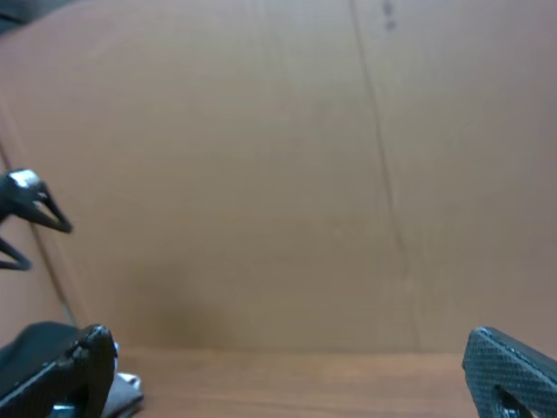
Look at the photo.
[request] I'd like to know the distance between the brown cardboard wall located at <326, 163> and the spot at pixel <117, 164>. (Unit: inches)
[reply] 18.3 in
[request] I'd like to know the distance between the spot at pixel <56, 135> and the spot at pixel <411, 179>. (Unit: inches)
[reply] 30.9 in
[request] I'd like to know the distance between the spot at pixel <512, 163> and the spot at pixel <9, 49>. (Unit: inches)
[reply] 41.2 in
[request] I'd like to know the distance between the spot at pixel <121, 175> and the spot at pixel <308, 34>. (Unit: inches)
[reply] 19.5 in
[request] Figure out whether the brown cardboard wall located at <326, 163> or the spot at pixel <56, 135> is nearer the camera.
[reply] The brown cardboard wall located at <326, 163>
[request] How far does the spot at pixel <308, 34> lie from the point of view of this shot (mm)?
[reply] 595 mm
